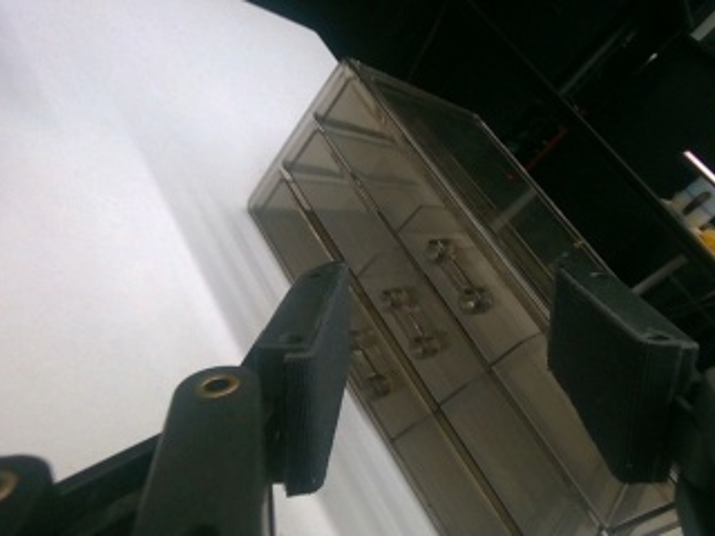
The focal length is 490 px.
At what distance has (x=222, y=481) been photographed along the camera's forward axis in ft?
0.16

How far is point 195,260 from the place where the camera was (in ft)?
0.78

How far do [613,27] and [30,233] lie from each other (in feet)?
6.09

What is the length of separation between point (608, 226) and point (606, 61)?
58.0cm

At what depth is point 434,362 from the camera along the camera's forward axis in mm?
208

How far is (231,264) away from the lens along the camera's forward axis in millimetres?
248

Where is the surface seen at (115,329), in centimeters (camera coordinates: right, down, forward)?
(-9.1, 2.3, 19.0)

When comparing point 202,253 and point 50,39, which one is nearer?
point 202,253

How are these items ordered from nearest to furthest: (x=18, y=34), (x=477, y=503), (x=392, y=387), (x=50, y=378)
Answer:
(x=50, y=378), (x=477, y=503), (x=392, y=387), (x=18, y=34)

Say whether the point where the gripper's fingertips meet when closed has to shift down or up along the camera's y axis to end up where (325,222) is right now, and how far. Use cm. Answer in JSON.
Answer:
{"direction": "up", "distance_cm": 3.1}

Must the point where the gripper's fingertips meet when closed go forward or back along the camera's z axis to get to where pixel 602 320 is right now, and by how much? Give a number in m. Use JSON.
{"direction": "back", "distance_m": 0.036}

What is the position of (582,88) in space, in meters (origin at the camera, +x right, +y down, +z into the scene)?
(0.798, -0.640, 1.659)

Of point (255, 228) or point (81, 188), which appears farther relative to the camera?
point (255, 228)

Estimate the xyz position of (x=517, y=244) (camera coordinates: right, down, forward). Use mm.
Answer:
(102, -15, 302)

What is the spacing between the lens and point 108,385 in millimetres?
175

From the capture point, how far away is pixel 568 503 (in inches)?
6.85

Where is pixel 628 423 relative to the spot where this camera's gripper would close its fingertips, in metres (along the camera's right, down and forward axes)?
(0.022, 0.015, -0.043)

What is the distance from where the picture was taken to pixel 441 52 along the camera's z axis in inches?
55.36

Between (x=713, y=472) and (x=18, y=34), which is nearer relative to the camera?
(x=713, y=472)

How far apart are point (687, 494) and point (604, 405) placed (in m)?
0.02

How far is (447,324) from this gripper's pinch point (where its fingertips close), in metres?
0.09

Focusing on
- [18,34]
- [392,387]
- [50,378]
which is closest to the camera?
[50,378]

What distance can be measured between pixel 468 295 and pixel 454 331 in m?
0.02

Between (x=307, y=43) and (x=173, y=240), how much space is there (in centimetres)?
37.8

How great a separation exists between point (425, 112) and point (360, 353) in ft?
0.46

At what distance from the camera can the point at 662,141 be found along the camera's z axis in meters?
1.39

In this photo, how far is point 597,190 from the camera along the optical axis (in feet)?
5.18
